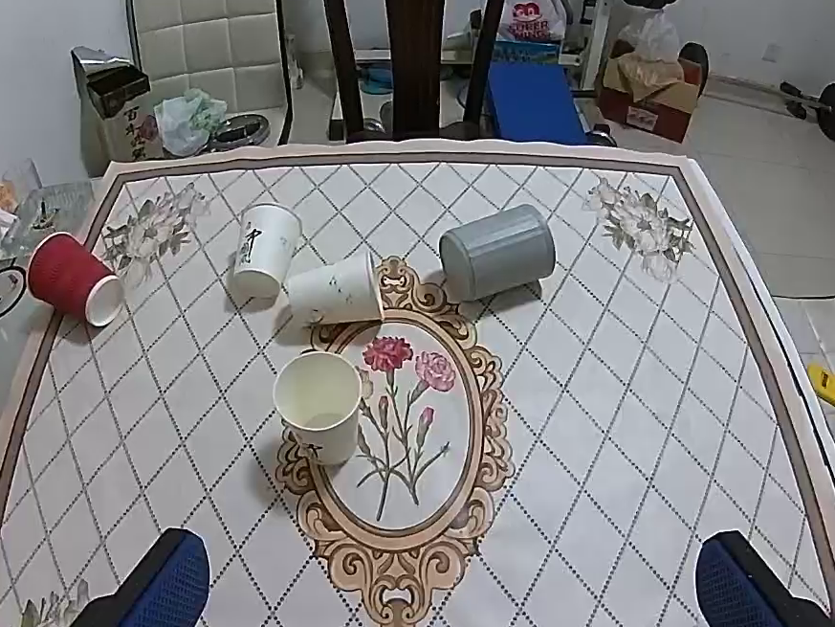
Q1. If the image were spun half a turn in its own plane, would the grey cup seen at (496, 251) lie to the right or left of the red ribbed cup seen at (72, 277)?
A1. Left

Q2. Which direction should a lid resting on the white printed cup seen at (266, 248) be shifted in the image to cover the red ribbed cup seen at (72, 277) instead, left or right?
A2. Left

Q3. If you had to point to where the white printed cup seen at (266, 248) isn't, would you point right or left of centre?
A3. Right

Q4. If a laser pointer's dot moved from the cream paper cup seen at (318, 406) to the grey cup seen at (496, 251) on a screen displaying this picture, would it travel right or left?
A4. Right

Q5. If a scanner read this picture from top to bottom, which of the grey cup seen at (496, 251) or the cream paper cup seen at (318, 406) would get scanned first?
A5. The grey cup

